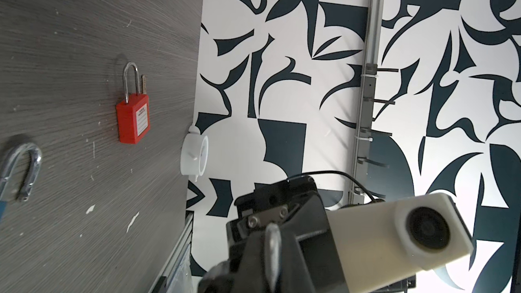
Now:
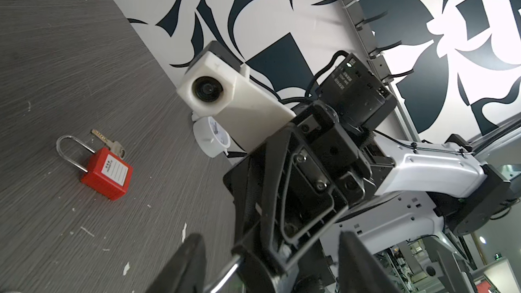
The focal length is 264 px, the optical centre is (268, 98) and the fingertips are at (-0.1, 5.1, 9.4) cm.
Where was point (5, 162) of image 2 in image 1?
[96, 48]
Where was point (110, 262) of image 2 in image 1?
[87, 192]
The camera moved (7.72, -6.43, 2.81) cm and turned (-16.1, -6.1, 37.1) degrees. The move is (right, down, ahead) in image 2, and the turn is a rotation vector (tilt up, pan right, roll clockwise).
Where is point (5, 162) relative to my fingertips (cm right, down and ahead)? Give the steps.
Same point in image 1: (96, 48)
Lens distortion: small
Without the rotation = (96, 48) rotated by (16.1, 6.1, -37.1) degrees = (109, 83)
Disparity in x = 109 - 5 = 104 px
Pixels from centre = 109 - 268 = -159 px
Depth = (focal length * move right - pixels from centre * move ahead) / disparity = (264 * 7.72 - (-159) * 2.81) / 104 = (2038.08 - (-446.79)) / 104 = 2484.87 / 104 = 23.9 cm
Right of the camera: about -23.9 cm
Down from the camera: about 5.5 cm
Offset = (right, down, depth) - fingertips = (-23.9, 5.5, 23.9) - (-0.1, 5.1, 9.4) = (-23.8, 0.4, 14.5) cm
Would closing now pinch that exact spot? no
